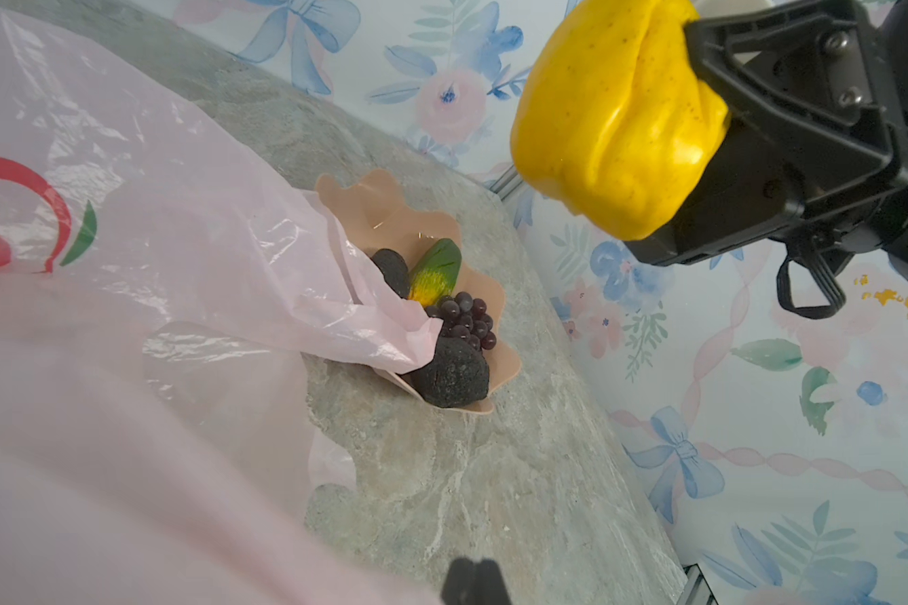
Prompt: Would you mind estimating how wide the yellow fruit @ (613,108) is?
Response: 65 mm

Prompt: Compute the depth of the yellow fruit @ (613,108) in camera coordinates.
Response: 140 mm

Prompt: If you stretched a string from the yellow fruit @ (613,108) straight to the dark purple grapes @ (467,319), how long would it be?
Response: 310 mm

